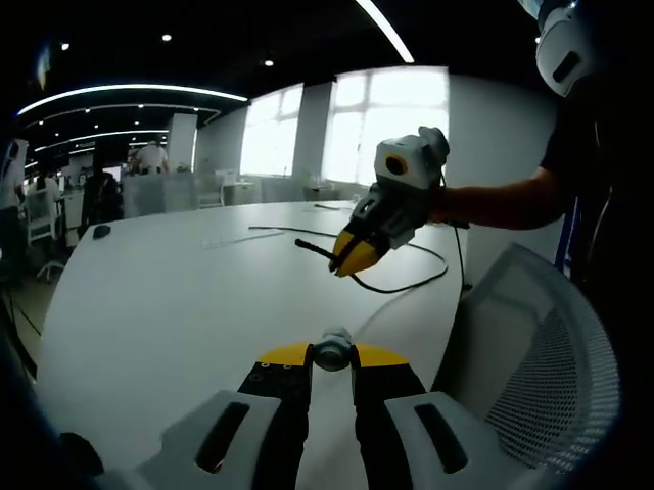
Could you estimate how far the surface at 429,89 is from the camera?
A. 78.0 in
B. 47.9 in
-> A
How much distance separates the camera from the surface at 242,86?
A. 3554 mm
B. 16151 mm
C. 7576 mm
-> A
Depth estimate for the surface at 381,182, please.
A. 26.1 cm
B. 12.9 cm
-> A
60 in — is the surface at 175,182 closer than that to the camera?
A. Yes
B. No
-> A
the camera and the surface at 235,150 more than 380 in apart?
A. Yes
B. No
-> B
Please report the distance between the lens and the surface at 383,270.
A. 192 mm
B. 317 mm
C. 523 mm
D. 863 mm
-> C
